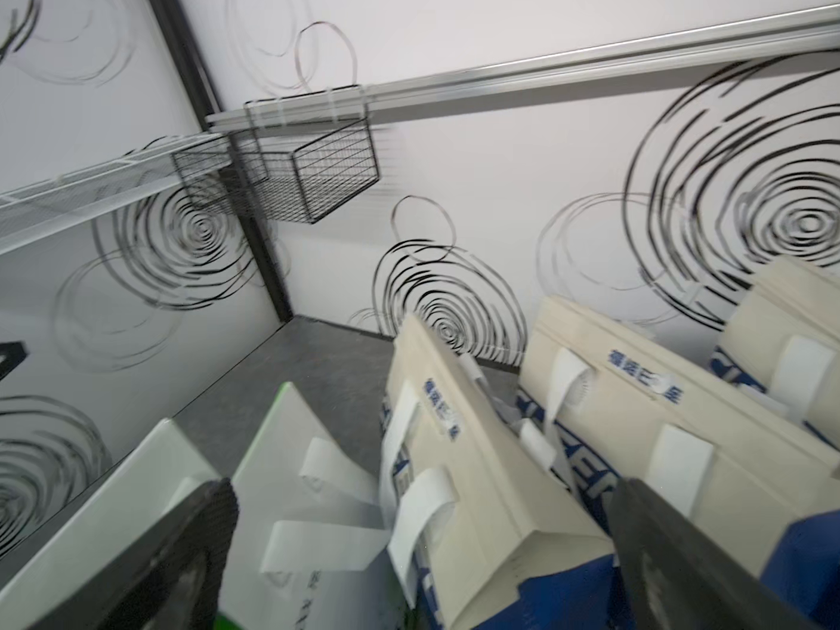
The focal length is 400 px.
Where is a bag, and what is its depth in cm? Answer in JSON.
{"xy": [513, 553], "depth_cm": 20.4}
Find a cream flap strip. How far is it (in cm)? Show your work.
Pixel: (430, 494)
Opposite edges: (398, 577), (442, 466)
Apparent size = √((442 - 398)² + (577 - 466)²) = 119 px
True size ≈ 7.1 cm
Depth = focal length · true size / apparent size = 400 · 7.1 / 119 = 23.9 cm
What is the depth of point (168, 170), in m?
0.679
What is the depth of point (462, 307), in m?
0.706
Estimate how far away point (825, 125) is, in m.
0.373
